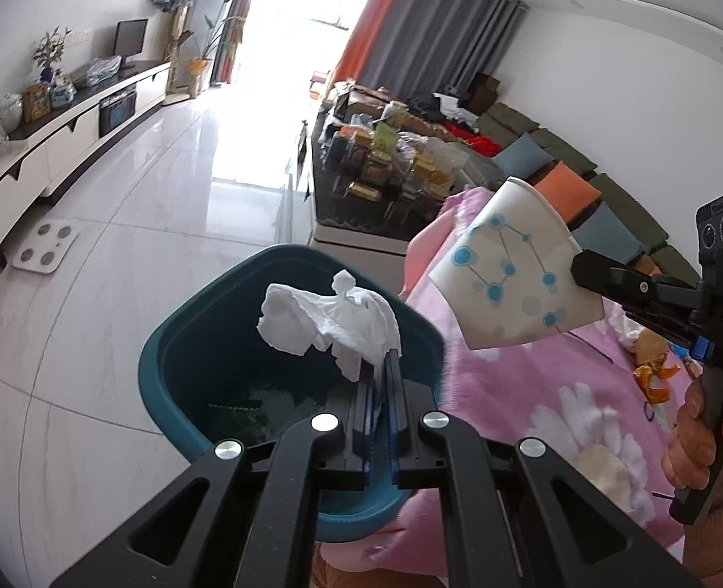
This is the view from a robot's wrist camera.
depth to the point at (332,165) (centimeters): 107.2
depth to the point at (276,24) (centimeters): 240.6
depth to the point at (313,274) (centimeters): 27.3
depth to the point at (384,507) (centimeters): 12.4
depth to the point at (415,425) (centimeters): 8.0
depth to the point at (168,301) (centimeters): 89.6
